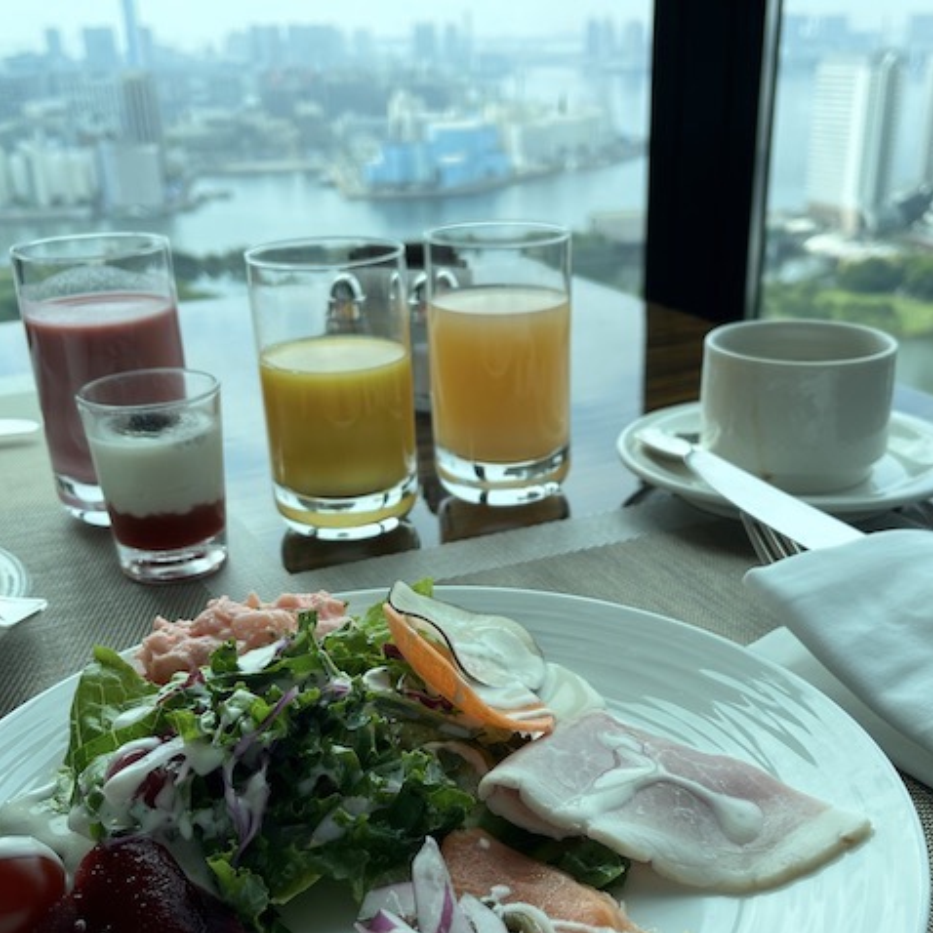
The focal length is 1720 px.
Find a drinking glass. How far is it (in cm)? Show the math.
Location: (334, 383)
Endpoints: (323, 239), (350, 535)
Size in the image = √((350 - 323)² + (535 - 239)²) = 297 px
Actual size ≈ 11.7 cm
Depth = focal length × actual size / size in the image = 1720 × 11.7 / 297 = 67.8 cm
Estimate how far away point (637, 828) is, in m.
0.477
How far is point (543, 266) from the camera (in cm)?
68.8
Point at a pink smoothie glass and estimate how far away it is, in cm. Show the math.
Location: (92, 334)
Endpoints: (69, 510), (108, 237)
Size in the image = √((108 - 69)² + (510 - 237)²) = 276 px
Actual size ≈ 11.1 cm
Depth = focal length × actual size / size in the image = 1720 × 11.1 / 276 = 69.2 cm
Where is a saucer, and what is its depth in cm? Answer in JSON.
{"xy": [879, 492], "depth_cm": 65.5}
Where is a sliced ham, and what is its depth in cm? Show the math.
Location: (668, 805)
Endpoints: (496, 766), (848, 848)
Size in the image = √((848 - 496)² + (848 - 766)²) = 361 px
Actual size ≈ 10.1 cm
Depth = focal length × actual size / size in the image = 1720 × 10.1 / 361 = 48.1 cm
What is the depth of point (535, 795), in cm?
47.8
